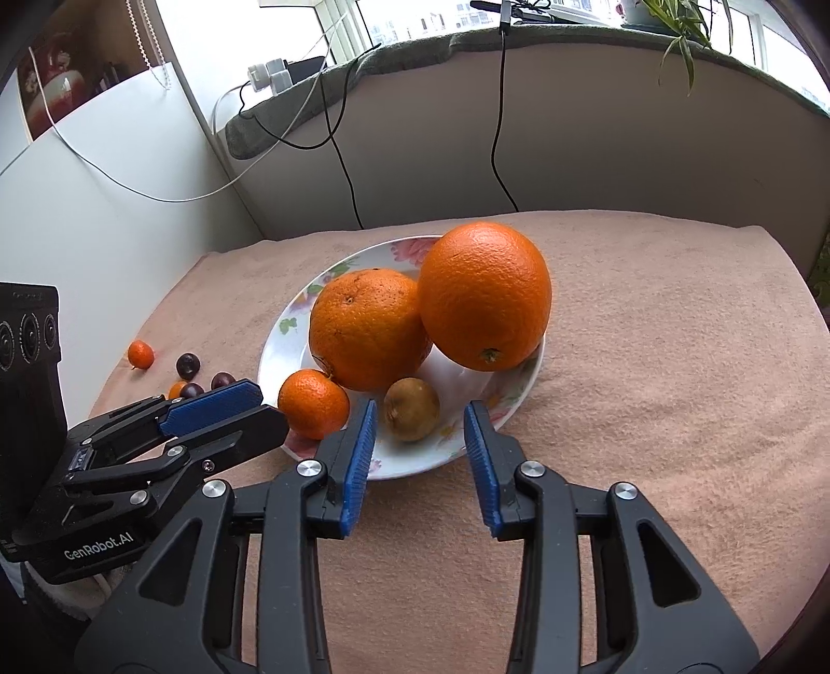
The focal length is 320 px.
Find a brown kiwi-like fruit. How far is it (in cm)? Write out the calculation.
Position in the image: (410, 403)
Edges: (411, 377), (411, 441)
Span in pixels = 441 − 377 = 64 px
Actual span ≈ 3.1 cm
Distance from the camera = focal length × actual span / span in pixels = 320 × 3.1 / 64 = 15.5 cm
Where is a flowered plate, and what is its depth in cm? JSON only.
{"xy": [502, 392], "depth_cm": 14.4}
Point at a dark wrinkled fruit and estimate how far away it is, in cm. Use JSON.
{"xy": [188, 363], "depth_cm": 25.8}
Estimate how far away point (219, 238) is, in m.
0.50
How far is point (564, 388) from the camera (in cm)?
15.9
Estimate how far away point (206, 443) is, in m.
0.10
